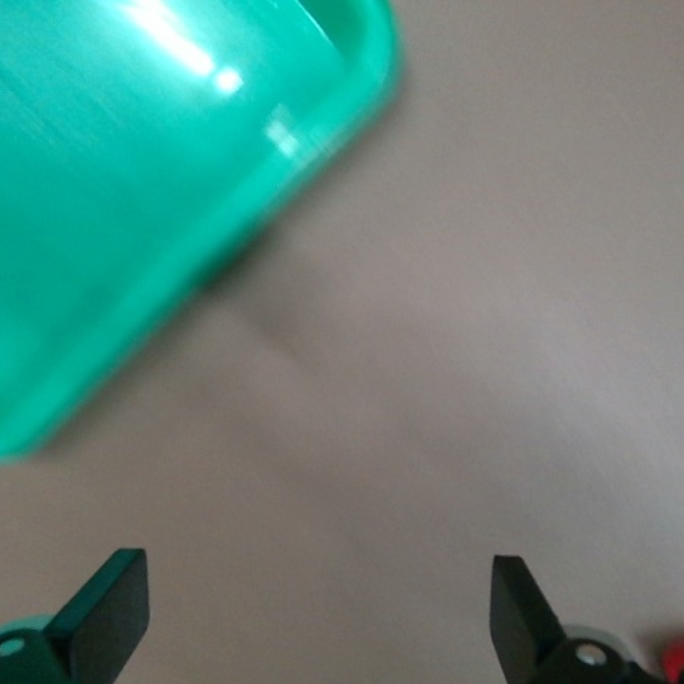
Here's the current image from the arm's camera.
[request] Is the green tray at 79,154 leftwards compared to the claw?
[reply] yes
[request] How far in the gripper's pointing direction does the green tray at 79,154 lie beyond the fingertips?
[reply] around 0.085 metres
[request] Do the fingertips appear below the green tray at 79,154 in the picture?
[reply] yes
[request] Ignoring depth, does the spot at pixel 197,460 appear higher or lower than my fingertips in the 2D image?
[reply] higher
